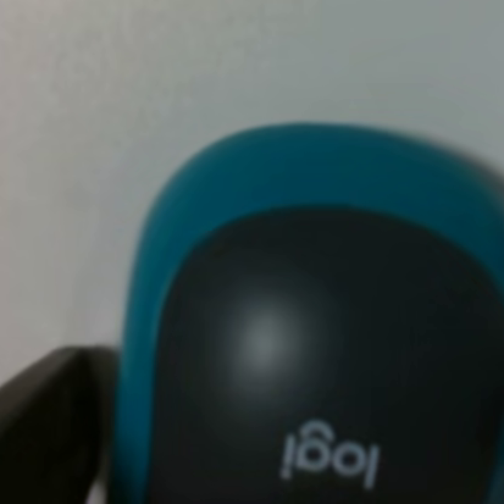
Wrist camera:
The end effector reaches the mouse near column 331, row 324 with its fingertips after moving 0.6cm left, 3.2cm up and 2.9cm back.
